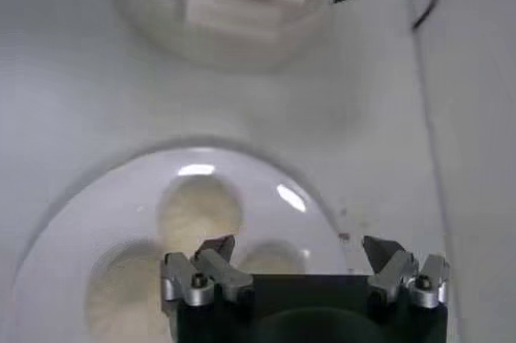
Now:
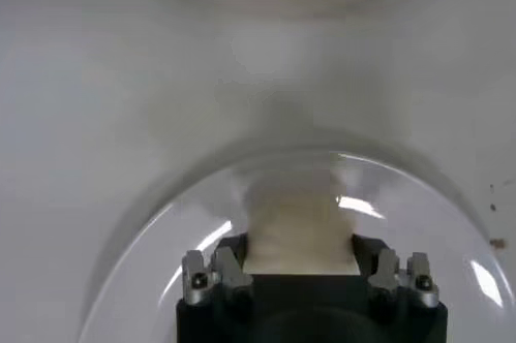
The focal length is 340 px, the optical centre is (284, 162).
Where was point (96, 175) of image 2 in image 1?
[88, 110]
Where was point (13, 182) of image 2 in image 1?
[23, 103]
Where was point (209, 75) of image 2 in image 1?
[186, 58]
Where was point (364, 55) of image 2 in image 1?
[298, 66]
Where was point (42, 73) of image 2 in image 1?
[63, 33]
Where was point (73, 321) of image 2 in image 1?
[47, 213]
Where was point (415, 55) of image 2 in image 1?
[333, 73]
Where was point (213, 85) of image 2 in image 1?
[187, 65]
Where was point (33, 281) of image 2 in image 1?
[22, 177]
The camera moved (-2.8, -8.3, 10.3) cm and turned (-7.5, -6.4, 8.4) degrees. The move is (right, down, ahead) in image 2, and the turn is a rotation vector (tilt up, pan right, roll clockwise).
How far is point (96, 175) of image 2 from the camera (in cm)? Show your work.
Match in image 1: (88, 110)
Lens distortion: small
With the camera's turn undone = (88, 110) rotated by (7.5, 6.4, -8.4) degrees = (124, 94)
Disparity in y = 94 − 175 = -81 px
Pixels from centre = 94 − 162 = -68 px
Depth = (focal length × move down − pixels from centre × move ahead) / disparity = (340 × (-8.3) − (-68) × 10.3) / (-81) = (-2822 − (-700.4)) / (-81) = -2121.6 / (-81) = 26.2 cm
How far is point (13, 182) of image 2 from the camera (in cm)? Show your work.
Match in image 1: (23, 103)
Lens distortion: small
With the camera's turn undone = (23, 103) rotated by (7.5, 6.4, -8.4) degrees = (65, 97)
Disparity in y = 97 − 182 = -85 px
Pixels from centre = 97 − 162 = -65 px
Depth = (focal length × move down − pixels from centre × move ahead) / disparity = (340 × (-8.3) − (-65) × 10.3) / (-85) = (-2822 − (-669.5)) / (-85) = -2152.5 / (-85) = 25.3 cm
